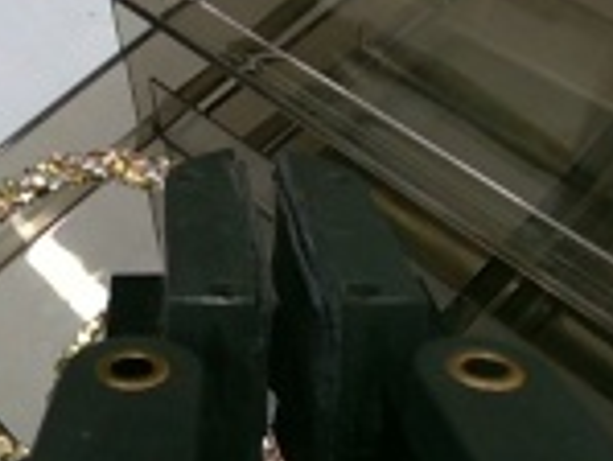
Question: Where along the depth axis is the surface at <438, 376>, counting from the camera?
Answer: 0.072 metres.

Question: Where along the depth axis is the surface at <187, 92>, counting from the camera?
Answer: 0.167 metres.

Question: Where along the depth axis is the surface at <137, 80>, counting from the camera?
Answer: 0.169 metres.

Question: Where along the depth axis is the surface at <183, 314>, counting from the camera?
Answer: 0.076 metres.

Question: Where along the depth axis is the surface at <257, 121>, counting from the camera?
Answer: 0.160 metres.

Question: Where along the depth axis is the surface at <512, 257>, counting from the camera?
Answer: 0.132 metres.

